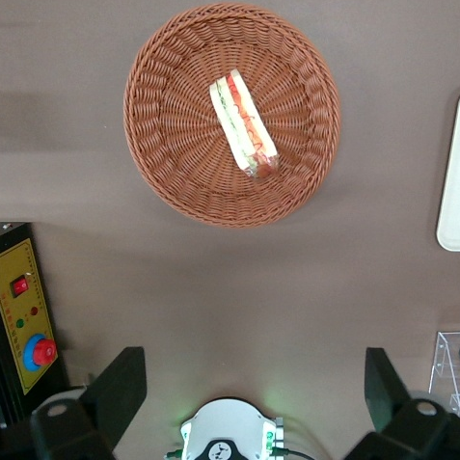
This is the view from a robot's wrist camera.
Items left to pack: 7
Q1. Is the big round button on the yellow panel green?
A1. No, it's red.

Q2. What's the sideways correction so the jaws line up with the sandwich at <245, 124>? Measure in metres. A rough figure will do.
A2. left: 0.04 meters

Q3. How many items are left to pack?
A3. There are 7 items left to pack.

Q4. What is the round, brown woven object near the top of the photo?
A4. It is a wicker basket.

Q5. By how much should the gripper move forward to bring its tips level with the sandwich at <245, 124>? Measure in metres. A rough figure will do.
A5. 0.34 meters

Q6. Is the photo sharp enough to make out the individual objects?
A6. Yes, the image is reasonably clear and the objects are easy to make out.

